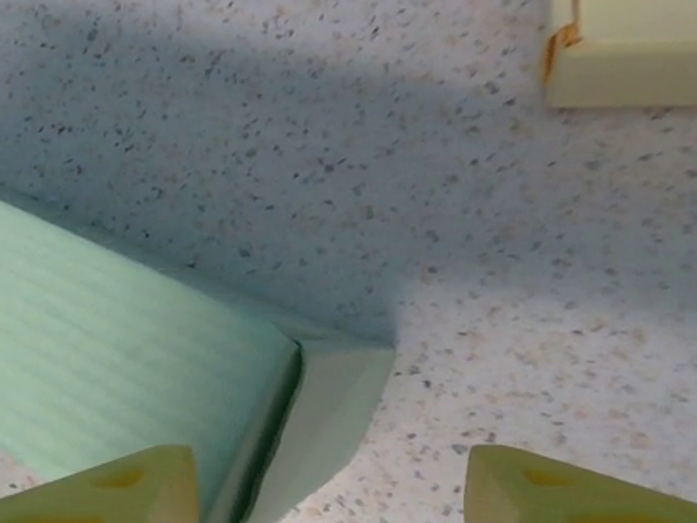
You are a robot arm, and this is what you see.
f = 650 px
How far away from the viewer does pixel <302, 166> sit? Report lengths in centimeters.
22
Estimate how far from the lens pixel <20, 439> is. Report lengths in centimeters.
12
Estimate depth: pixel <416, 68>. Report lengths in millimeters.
216
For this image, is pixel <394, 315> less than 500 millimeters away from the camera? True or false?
true
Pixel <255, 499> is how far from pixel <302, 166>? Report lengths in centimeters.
13
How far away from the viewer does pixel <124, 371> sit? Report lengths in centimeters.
11
